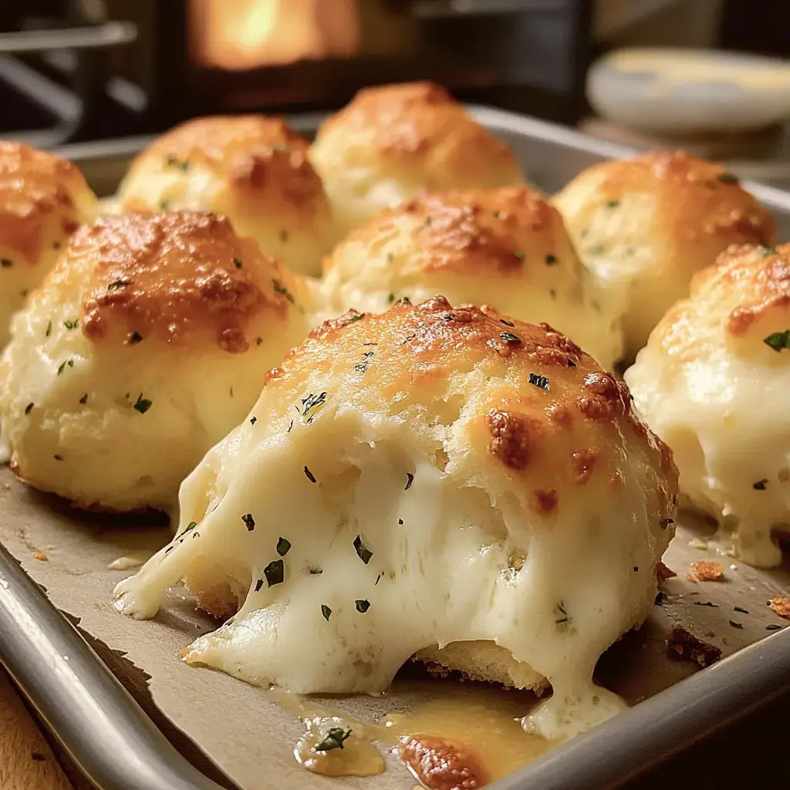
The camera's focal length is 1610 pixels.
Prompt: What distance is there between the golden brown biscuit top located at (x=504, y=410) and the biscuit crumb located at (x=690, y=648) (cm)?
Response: 5 cm

